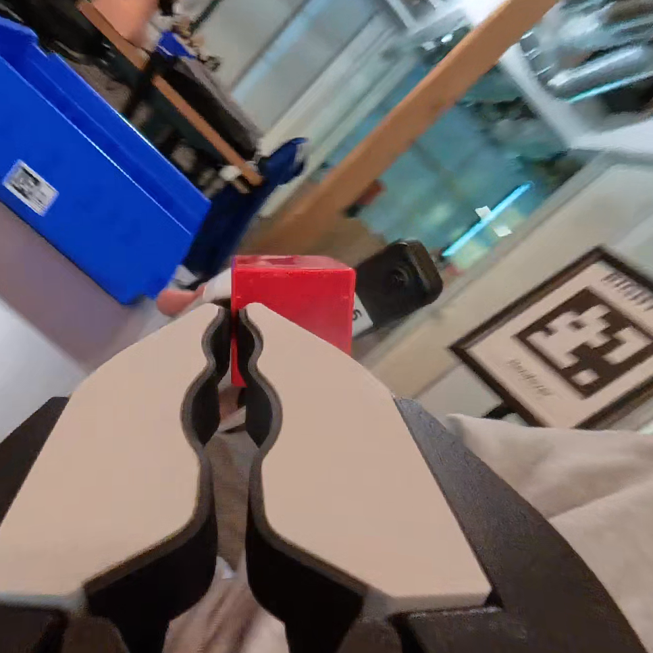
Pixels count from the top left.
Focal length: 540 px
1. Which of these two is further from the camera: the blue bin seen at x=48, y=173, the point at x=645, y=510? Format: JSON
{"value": "blue bin seen at x=48, y=173"}
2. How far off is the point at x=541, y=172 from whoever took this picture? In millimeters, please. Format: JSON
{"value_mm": 5369}
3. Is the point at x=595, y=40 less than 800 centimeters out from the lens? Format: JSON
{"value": true}
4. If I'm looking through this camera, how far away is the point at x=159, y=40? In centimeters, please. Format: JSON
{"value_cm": 242.1}
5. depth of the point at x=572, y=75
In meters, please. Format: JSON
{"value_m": 3.902}
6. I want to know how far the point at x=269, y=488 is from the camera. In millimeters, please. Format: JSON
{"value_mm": 76}
